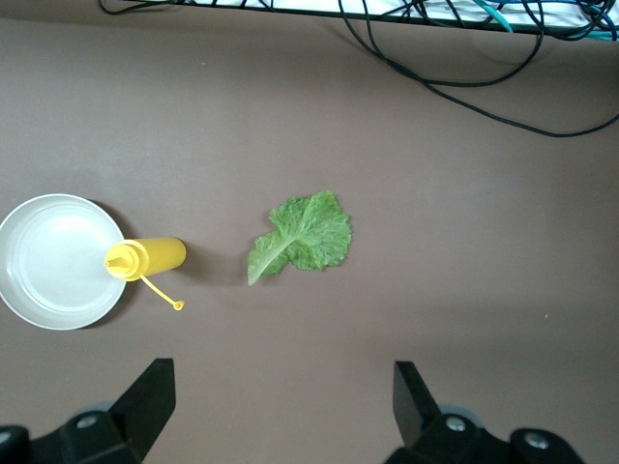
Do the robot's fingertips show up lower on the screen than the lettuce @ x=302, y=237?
yes
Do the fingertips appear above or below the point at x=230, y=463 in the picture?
above
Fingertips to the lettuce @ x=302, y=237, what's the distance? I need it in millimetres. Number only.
382
